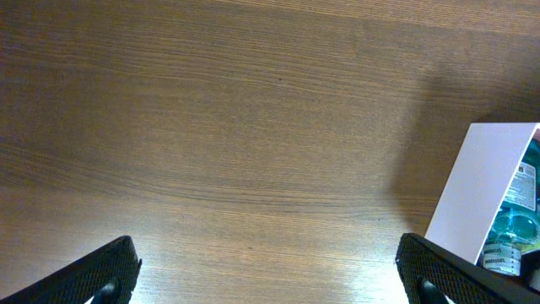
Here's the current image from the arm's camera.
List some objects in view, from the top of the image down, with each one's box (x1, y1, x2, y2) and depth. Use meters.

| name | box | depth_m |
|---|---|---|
| white box | [425, 122, 540, 263] | 0.326 |
| teal plastic bottle | [483, 139, 540, 275] | 0.311 |

